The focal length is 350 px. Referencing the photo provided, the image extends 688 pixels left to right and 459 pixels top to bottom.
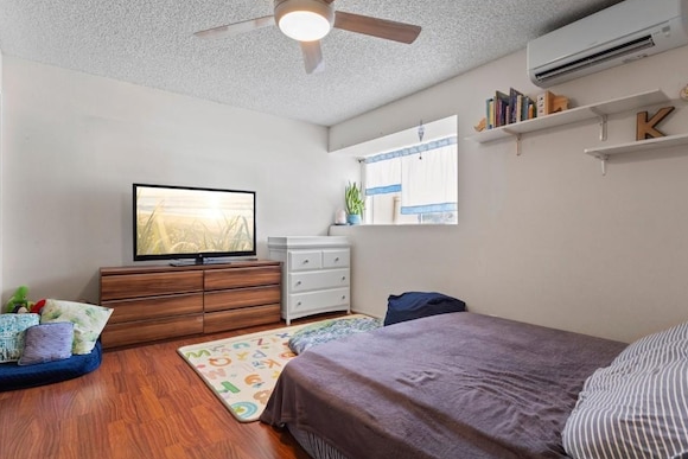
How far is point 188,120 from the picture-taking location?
3805mm

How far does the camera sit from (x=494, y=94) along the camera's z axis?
9.74 ft

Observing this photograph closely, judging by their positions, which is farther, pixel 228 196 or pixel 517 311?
pixel 228 196

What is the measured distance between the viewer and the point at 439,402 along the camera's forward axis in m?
1.29

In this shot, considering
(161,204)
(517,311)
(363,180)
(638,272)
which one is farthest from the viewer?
(363,180)

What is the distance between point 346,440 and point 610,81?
8.73 ft

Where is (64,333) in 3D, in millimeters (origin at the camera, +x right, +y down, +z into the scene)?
(-2016, 753, 2578)

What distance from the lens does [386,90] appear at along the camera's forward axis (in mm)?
3636

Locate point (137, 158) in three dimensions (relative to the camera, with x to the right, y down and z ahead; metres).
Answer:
(-2.06, -0.71, 3.53)

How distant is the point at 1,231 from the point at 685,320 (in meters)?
4.87

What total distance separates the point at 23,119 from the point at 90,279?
1.48 meters

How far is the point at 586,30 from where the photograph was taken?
2206 mm

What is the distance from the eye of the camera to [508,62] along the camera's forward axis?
2841 millimetres

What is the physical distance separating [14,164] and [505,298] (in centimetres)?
424

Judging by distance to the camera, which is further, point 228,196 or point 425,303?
point 228,196

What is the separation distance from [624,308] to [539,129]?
1364 mm

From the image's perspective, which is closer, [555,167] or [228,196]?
[555,167]

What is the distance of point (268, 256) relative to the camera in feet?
14.2

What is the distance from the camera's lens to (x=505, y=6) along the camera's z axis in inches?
87.9

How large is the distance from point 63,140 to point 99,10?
4.72ft

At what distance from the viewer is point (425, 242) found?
357cm

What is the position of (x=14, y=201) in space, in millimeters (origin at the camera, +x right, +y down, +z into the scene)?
(-2763, -240, 2988)

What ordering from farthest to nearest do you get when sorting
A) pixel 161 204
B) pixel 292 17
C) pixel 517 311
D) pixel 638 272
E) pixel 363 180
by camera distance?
pixel 363 180 > pixel 161 204 > pixel 517 311 > pixel 638 272 > pixel 292 17
